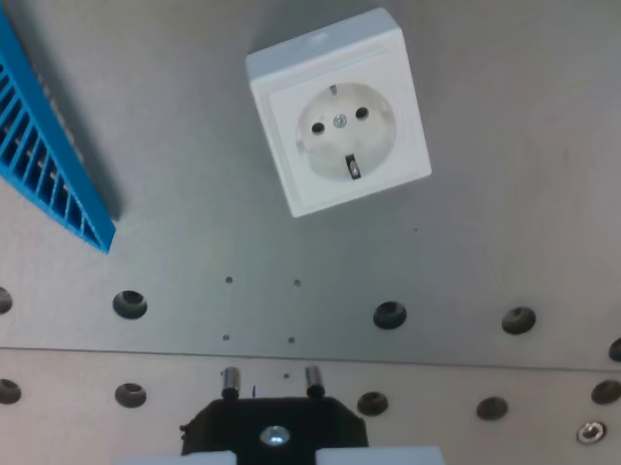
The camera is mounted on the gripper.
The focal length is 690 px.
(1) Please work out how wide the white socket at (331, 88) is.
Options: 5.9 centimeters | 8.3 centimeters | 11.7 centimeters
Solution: 5.9 centimeters
